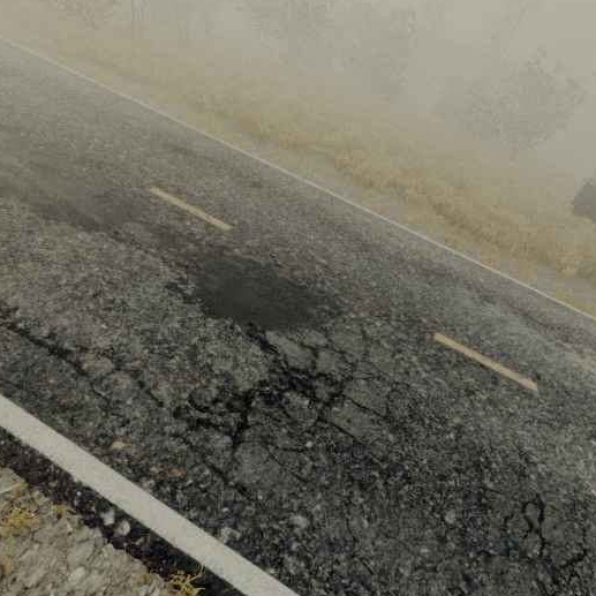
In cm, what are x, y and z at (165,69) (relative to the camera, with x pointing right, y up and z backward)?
(-457, 792, -1303)

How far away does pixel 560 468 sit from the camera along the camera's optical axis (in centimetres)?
390

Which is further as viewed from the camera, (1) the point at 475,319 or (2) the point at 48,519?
(1) the point at 475,319

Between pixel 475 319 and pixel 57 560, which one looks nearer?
pixel 57 560

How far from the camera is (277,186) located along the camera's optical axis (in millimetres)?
7867

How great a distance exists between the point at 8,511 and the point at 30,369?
1130 millimetres

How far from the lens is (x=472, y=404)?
4301mm

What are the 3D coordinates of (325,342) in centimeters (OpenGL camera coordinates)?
(34, -54, -444)

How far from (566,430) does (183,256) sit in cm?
532

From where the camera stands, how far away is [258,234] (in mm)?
5959

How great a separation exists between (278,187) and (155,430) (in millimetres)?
5863

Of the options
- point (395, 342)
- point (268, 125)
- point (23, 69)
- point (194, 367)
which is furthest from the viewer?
point (268, 125)

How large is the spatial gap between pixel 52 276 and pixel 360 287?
3890mm

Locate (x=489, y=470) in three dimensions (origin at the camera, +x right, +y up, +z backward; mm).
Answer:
(1949, -1755, -3656)

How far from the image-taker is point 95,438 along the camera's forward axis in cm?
302

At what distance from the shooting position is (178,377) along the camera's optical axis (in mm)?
3591

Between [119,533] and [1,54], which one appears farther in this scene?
[1,54]

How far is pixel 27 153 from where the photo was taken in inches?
232

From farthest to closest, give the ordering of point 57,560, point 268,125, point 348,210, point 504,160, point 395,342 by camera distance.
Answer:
point 504,160
point 268,125
point 348,210
point 395,342
point 57,560

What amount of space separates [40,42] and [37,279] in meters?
12.3

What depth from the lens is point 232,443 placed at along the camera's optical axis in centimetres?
324

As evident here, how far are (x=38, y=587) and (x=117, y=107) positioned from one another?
9.25 meters
